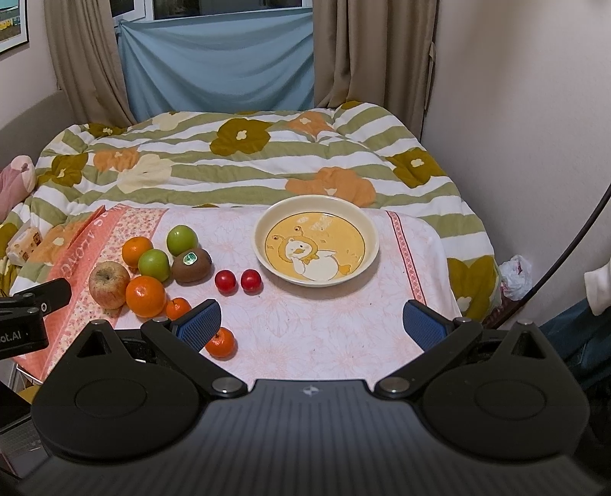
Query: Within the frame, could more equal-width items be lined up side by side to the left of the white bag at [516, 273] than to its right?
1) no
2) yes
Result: 2) yes
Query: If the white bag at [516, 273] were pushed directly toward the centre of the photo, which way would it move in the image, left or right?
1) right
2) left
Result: 2) left
